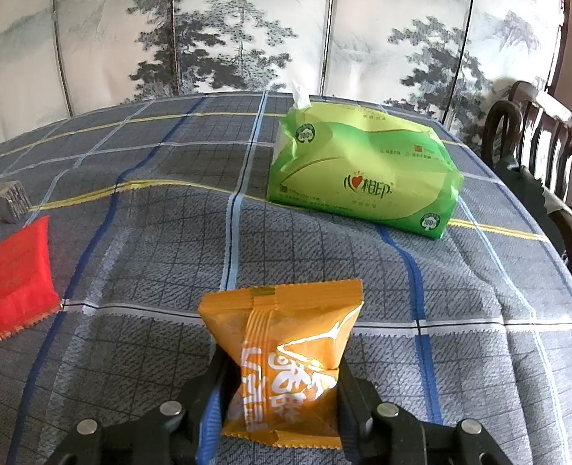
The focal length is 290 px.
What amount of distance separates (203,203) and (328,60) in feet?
2.981

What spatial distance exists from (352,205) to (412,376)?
0.373ft

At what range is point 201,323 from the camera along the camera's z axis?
128 millimetres

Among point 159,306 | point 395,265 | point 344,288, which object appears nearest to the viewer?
point 344,288

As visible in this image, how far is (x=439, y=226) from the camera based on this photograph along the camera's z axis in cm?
18.6

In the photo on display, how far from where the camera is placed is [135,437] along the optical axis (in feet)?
0.171

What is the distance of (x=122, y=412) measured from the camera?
0.090 meters

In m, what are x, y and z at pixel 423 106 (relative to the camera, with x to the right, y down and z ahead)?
(0.515, -0.499, 0.934)

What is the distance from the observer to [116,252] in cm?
16.2

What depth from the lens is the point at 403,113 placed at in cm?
46.9

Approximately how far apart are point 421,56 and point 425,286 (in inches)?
40.18

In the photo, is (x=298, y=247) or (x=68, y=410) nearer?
(x=68, y=410)

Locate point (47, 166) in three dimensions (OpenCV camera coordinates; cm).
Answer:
(-30.5, -10.2, 27.1)

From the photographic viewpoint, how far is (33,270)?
13.1 cm

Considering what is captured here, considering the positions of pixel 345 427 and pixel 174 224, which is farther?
pixel 174 224

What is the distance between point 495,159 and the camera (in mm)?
942

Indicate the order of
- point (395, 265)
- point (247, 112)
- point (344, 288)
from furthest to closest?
point (247, 112) > point (395, 265) > point (344, 288)

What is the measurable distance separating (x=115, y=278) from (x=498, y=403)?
22.9 centimetres

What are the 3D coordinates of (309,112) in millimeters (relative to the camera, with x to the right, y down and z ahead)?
(17, -87, 194)

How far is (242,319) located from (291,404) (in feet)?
0.108

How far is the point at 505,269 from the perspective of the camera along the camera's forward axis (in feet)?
0.589

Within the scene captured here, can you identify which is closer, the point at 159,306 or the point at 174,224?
the point at 159,306

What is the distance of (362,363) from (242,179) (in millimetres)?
170
